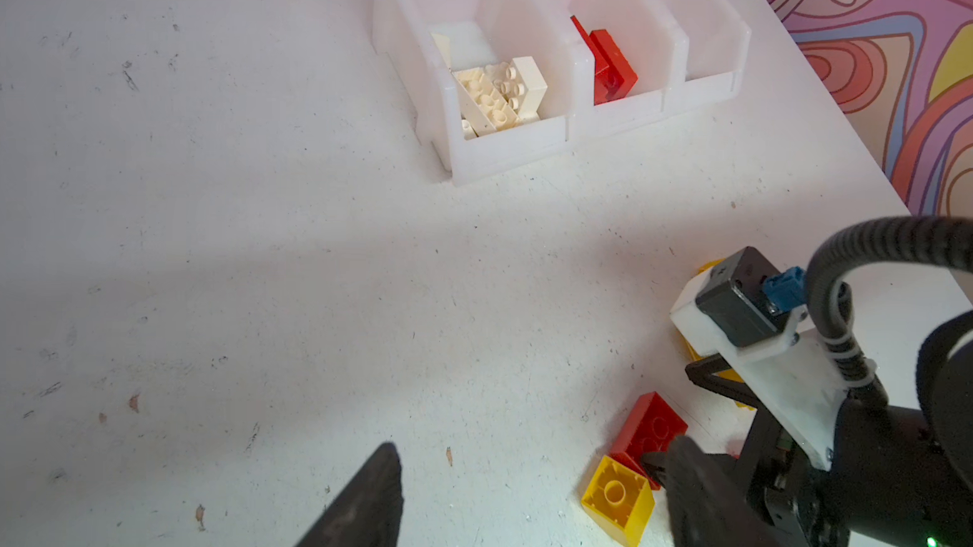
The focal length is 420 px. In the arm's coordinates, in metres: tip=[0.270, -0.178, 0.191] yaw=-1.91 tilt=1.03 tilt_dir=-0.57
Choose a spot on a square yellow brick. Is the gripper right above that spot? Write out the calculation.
Square yellow brick: pixel (619, 499)
Where the gripper would land: (412, 482)
Gap right in the picture ≈ 0.124 m
Gap up in the picture ≈ -0.009 m
Picture right, in the arm's axes = (cos(yaw), sin(yaw)) = (cos(-1.91), sin(-1.91)) = (-0.333, -0.943)
Picture up, in the arm's axes = (-sin(yaw), cos(yaw)) = (0.943, -0.333)
Move = gap right × picture right + gap up × picture up = 0.124 × (-0.333, -0.943) + (-0.009) × (0.943, -0.333) = (-0.050, -0.114) m
Goal = tip + move = (0.270, -0.178) + (-0.050, -0.114) = (0.220, -0.292) m
Length of the move = √((-0.050)² + (-0.114)²) = 0.124 m
Lined up (within 0.02 m)? 0.124 ≥ 0.02, so no
